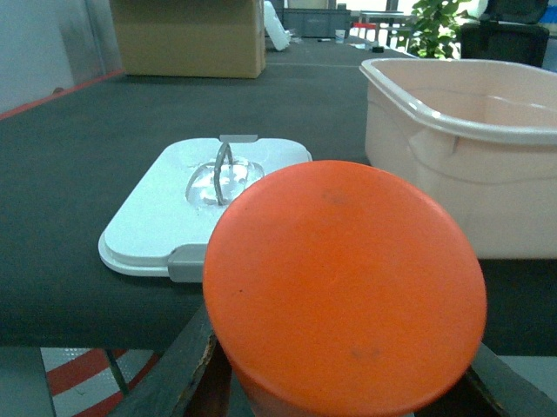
[request] At what distance from the camera does the spot at x=443, y=221 appear?
1: 312 millimetres 2: 143 millimetres 3: 684 millimetres 4: 65 millimetres
[reply] 4
[request] I want to know how far the spot at x=525, y=337 is from the camera.
1: 909 millimetres 2: 309 millimetres 3: 530 millimetres 4: 180 millimetres
[reply] 2
[request] What's the distance to the spot at x=262, y=135 from the camera position?
1: 683 millimetres 2: 392 millimetres
[reply] 1
